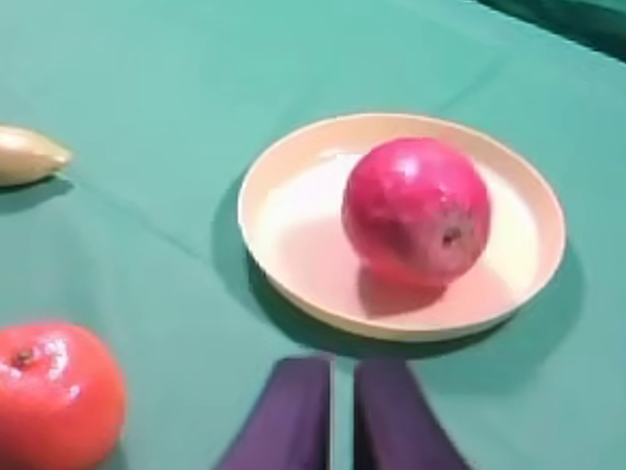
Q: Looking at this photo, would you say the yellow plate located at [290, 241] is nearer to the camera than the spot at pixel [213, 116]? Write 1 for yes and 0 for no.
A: 1
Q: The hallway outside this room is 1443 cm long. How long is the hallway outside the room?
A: 1443 cm
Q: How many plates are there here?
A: There is one plate.
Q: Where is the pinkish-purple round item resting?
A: It is resting on the pale round plate.
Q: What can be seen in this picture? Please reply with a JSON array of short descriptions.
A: ["pale round plate", "round pink item", "round red item", "tan item with a pointed tip", "green cloth-like surface", "dark gripper fingers"]
